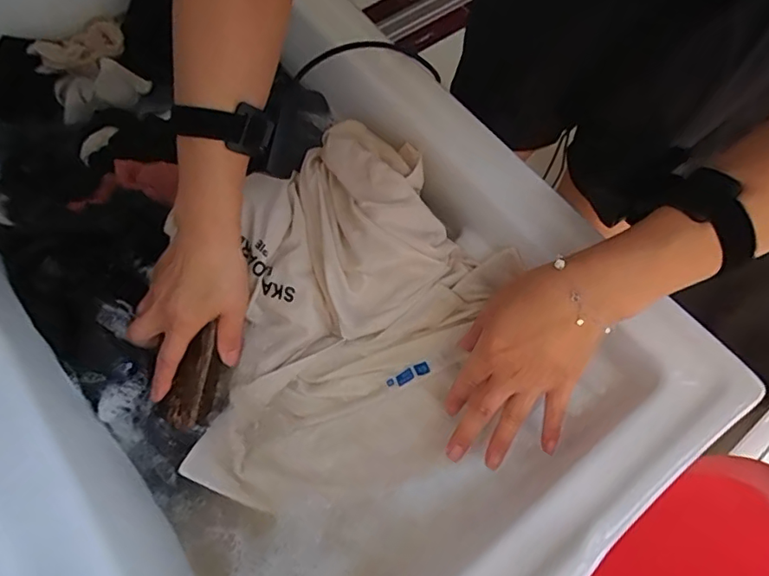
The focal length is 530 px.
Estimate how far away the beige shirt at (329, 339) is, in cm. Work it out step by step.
Edges: (410, 143), (261, 510)
True size ≈ 34.2 cm
Apparent size = sqrt((410 - 261)^2 + (510 - 143)^2) = 396 px
Depth = focal length * true size / apparent size = 530 * 34.2 / 396 = 45.8 cm
